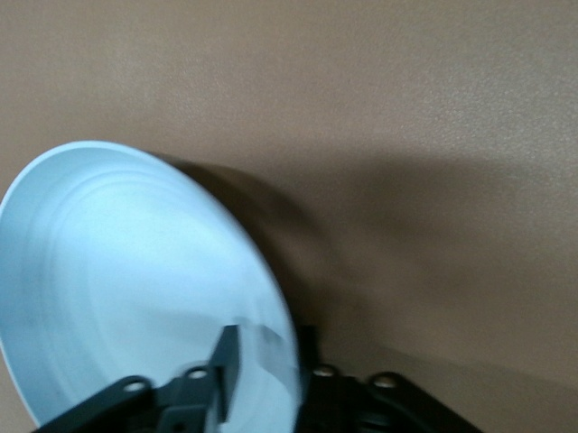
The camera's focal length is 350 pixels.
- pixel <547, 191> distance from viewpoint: 0.119 m
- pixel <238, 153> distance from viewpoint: 0.163 m
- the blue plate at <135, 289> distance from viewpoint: 0.191 m
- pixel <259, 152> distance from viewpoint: 0.159 m
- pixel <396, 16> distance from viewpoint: 0.129 m
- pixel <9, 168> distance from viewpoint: 0.230 m
